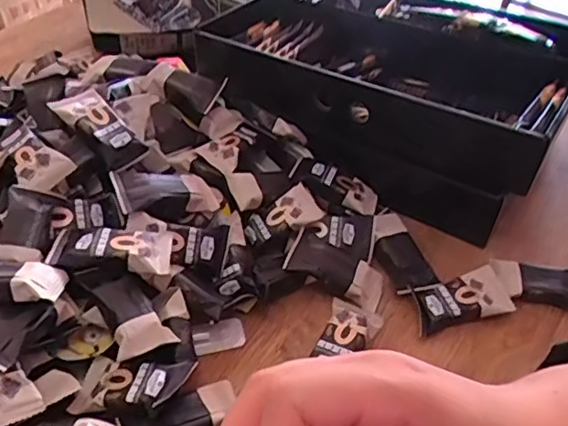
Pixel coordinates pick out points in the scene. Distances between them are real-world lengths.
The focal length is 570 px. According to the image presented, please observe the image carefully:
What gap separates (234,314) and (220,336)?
2.2 cm

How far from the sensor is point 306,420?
179mm

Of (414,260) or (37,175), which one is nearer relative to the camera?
(37,175)

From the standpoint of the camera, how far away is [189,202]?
0.430m

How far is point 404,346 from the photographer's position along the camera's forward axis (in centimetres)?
40.2

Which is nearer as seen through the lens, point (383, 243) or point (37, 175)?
point (37, 175)

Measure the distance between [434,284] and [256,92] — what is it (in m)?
0.233

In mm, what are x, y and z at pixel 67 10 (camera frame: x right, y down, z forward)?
(-299, -280, 787)

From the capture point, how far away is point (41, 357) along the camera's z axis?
0.361 metres

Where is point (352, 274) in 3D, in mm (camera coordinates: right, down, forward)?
(51, 46, 424)

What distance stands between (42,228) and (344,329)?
0.212m

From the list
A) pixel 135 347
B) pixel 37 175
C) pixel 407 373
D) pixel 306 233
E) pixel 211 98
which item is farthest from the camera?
pixel 211 98

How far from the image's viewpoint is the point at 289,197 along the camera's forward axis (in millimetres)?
452

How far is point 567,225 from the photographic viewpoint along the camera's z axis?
48.4 centimetres

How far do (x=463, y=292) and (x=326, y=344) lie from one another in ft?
0.364

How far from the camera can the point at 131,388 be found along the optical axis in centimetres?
33.9

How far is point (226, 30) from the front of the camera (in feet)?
2.044

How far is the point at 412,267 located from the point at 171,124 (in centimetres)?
23.3

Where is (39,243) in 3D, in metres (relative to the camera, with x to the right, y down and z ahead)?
(-0.158, 0.020, 0.369)

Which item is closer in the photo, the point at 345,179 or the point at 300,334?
the point at 300,334

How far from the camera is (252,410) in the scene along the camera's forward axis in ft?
0.634

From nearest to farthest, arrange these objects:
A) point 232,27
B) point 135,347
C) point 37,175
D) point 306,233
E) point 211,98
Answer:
1. point 135,347
2. point 37,175
3. point 306,233
4. point 211,98
5. point 232,27

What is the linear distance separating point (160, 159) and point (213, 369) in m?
0.173
